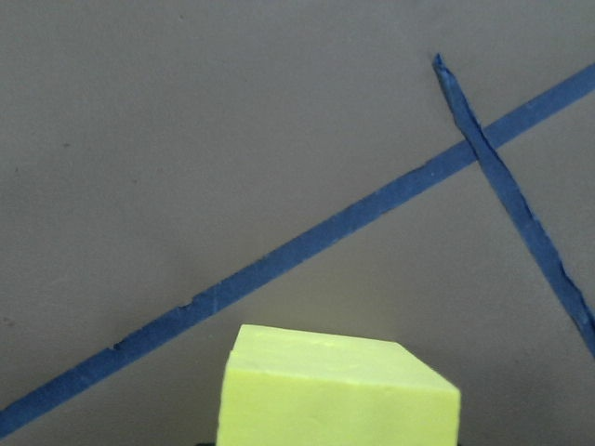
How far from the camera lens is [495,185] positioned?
0.176 m

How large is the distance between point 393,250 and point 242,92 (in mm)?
87

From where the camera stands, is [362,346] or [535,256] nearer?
[362,346]

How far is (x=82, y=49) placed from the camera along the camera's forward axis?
16.9 cm

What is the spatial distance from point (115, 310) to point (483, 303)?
14.5 cm

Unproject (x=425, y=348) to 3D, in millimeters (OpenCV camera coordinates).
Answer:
(51, 49, 172)

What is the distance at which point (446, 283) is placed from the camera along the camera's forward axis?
173mm

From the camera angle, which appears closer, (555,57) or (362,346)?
(362,346)

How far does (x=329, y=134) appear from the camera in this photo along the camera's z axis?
0.568 feet

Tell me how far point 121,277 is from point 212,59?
93mm

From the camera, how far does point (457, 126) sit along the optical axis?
17.6 centimetres

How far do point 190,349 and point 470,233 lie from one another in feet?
0.395

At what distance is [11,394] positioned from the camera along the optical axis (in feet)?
0.535

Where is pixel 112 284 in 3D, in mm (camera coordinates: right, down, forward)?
(-71, 23, 167)

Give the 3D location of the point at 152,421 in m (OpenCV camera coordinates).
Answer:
(-0.056, 0.075, 0.166)

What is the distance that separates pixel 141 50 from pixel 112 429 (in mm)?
147

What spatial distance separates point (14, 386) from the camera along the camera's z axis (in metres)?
0.163

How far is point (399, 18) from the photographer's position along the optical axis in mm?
176

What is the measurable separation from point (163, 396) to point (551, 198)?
17.4 cm

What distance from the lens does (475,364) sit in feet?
0.567
